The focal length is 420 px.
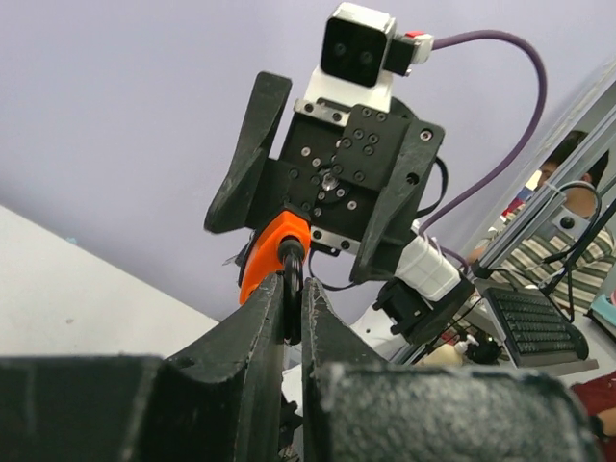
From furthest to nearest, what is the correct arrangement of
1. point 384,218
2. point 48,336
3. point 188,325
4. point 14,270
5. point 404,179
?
point 188,325
point 14,270
point 48,336
point 404,179
point 384,218

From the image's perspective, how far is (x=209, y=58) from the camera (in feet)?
2.438

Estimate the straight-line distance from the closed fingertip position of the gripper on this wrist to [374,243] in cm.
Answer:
7.0

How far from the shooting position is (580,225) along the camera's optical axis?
2.342 feet

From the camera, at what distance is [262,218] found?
28.0cm

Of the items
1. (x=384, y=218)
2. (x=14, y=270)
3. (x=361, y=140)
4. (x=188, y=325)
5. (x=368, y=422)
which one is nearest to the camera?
(x=368, y=422)

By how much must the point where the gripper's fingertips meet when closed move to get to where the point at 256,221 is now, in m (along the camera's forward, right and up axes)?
(0.132, -0.030, 0.025)

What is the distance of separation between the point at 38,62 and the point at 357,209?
30.51 inches

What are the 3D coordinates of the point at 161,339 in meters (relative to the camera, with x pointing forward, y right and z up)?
(0.775, -0.274, -0.202)

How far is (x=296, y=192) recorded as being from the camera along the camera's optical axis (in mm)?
277

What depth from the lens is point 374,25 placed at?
0.258m

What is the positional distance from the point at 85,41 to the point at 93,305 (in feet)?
1.557

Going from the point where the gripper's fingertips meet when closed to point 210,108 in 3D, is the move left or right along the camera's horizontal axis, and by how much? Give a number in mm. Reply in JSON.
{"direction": "left", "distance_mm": 176}

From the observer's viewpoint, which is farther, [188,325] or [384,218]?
[188,325]

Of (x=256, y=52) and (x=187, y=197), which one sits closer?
(x=256, y=52)

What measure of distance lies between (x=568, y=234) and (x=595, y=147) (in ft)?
0.507

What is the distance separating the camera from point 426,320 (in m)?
0.576

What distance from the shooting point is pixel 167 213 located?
86.0 cm

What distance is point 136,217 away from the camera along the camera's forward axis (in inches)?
34.17

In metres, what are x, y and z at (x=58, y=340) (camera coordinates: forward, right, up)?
(0.658, -0.399, -0.175)

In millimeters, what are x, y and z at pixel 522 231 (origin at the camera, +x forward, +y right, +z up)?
(769, 398, -1)

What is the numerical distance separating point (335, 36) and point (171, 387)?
10.62 inches

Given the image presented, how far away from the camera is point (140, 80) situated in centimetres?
76.5

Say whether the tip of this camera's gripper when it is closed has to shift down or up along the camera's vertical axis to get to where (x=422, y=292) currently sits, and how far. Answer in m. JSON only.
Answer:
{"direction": "down", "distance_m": 0.061}

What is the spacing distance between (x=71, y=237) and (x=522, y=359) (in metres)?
0.914

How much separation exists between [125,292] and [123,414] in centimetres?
87.1

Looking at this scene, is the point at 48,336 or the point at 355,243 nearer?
the point at 355,243
